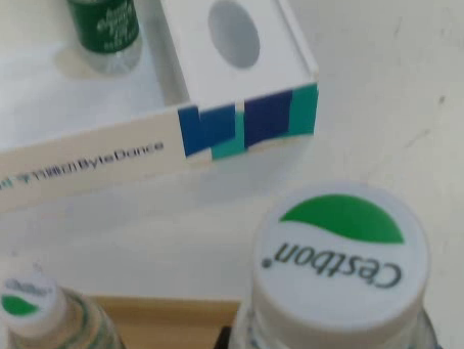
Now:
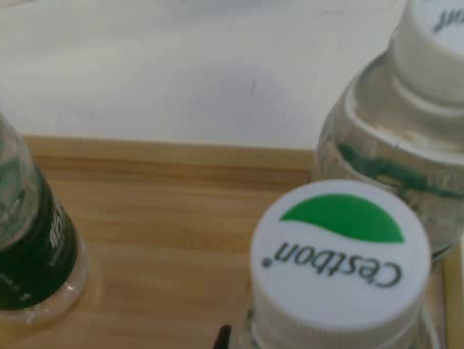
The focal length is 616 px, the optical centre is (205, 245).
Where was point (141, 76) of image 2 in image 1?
[174, 244]
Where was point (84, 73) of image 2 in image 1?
[133, 243]
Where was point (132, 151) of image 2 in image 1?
[170, 302]
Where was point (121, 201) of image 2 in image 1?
[163, 339]
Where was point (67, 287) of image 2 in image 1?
out of view
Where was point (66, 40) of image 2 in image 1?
[120, 218]
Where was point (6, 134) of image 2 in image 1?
[107, 323]
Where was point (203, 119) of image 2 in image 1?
[220, 276]
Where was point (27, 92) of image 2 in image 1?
[93, 258]
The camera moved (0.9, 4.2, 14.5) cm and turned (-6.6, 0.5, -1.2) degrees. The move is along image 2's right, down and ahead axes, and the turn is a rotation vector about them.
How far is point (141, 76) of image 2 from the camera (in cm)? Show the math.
In image 1: (174, 244)
Lens distortion: small
Without the rotation = (174, 244) rotated by (6.6, -0.5, 1.2) degrees = (169, 172)
Shift in y = 172 - 76 = 96 px
Pixels from centre = 172 - 245 = -73 px
Depth = (focal length * move down - pixels from centre * move ahead) / shift = (616 * 4.2 - (-73) * 14.5) / 96 = (2587.2 - (-1058.5)) / 96 = 3645.7 / 96 = 38.0 cm
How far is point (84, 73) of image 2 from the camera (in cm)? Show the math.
In image 1: (133, 243)
Lens distortion: small
Without the rotation = (133, 243) rotated by (6.6, -0.5, 1.2) degrees = (128, 170)
Shift in y = 170 - 73 = 97 px
Pixels from centre = 170 - 245 = -75 px
Depth = (focal length * move down - pixels from centre * move ahead) / shift = (616 * 4.2 - (-75) * 14.5) / 97 = (2587.2 - (-1087.5)) / 97 = 3674.7 / 97 = 37.9 cm
